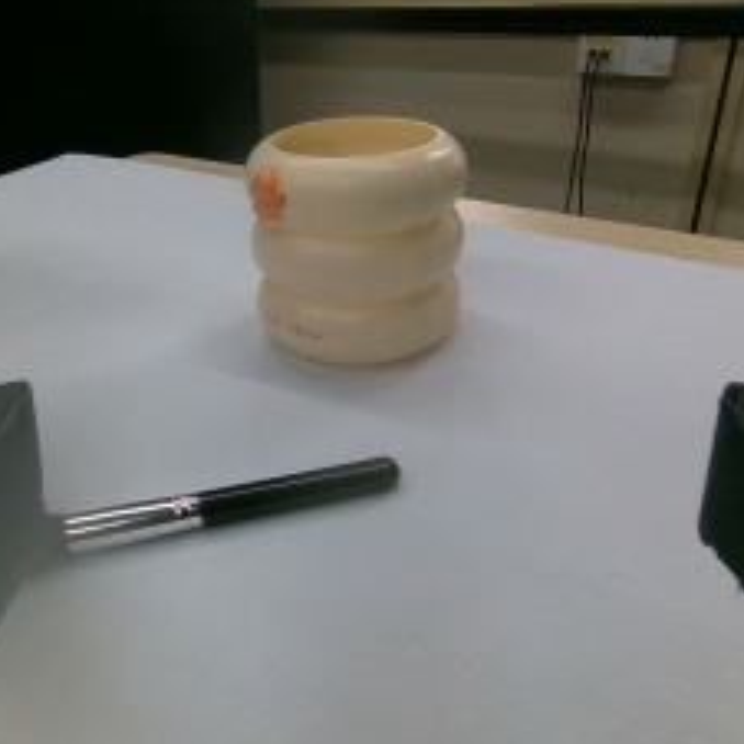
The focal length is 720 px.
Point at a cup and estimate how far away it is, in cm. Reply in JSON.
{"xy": [353, 179], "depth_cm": 29.5}
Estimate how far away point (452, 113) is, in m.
1.576
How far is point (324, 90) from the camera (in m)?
1.730
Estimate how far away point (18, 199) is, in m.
0.614
